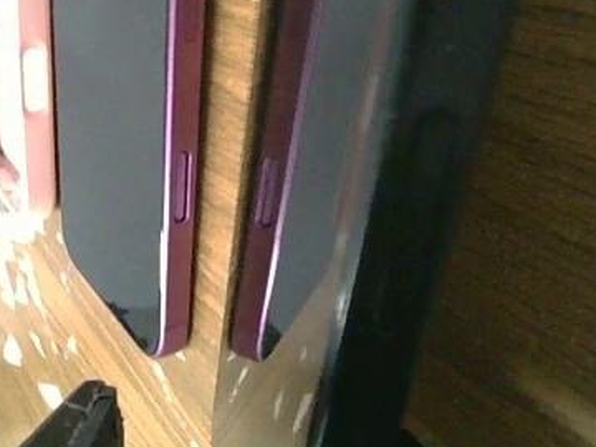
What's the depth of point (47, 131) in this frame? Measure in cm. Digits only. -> 20.2
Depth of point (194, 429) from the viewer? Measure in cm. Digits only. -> 16.9
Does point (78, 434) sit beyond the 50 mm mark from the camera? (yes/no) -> Yes
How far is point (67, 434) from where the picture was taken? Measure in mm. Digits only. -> 74
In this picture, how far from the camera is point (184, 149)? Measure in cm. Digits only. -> 13.5
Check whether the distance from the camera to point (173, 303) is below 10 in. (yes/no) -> Yes
